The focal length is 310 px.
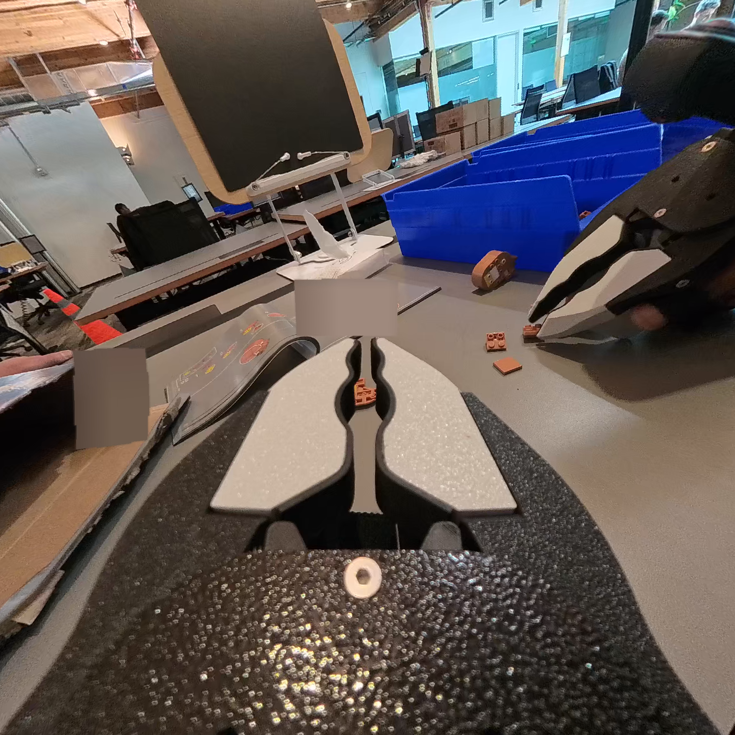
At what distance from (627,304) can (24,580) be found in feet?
1.444

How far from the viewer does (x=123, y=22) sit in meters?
4.324

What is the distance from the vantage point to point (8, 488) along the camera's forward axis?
0.289m

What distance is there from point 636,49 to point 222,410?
5.504 feet

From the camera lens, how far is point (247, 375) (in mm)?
305

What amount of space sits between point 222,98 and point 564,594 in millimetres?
742

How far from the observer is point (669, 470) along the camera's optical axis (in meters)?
0.161

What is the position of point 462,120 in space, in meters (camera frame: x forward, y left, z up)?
(2.322, -0.713, 1.858)

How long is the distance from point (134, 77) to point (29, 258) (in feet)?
10.678

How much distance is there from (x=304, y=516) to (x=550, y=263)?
15.41 inches

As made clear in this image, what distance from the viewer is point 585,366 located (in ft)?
0.761

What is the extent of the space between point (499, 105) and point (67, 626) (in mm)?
3361

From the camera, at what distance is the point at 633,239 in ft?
0.744

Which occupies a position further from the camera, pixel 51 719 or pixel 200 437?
pixel 200 437

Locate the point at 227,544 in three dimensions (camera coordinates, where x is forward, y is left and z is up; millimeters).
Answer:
(57, 26, -33)

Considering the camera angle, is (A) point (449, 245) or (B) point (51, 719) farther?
(A) point (449, 245)

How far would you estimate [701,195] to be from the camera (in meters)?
0.181

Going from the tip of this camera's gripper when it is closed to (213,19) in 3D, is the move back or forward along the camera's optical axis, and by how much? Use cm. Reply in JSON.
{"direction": "forward", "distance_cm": 36.4}

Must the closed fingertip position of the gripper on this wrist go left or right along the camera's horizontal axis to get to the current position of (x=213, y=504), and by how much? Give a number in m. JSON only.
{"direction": "left", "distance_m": 0.031}

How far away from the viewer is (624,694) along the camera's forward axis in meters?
0.039

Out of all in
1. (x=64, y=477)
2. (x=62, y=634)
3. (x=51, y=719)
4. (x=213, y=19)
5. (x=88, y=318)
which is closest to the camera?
(x=51, y=719)

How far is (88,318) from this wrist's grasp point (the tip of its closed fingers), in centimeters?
177.5

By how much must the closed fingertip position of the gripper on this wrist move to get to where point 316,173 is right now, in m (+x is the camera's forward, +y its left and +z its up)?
(0.451, 0.099, 0.363)

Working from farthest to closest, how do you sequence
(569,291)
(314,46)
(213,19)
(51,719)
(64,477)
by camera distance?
1. (314,46)
2. (213,19)
3. (64,477)
4. (569,291)
5. (51,719)

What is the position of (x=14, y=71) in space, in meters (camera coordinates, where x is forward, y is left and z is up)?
(4.293, 4.910, 4.116)

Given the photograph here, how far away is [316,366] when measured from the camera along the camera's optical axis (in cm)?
10.6

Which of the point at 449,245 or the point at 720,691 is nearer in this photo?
the point at 720,691
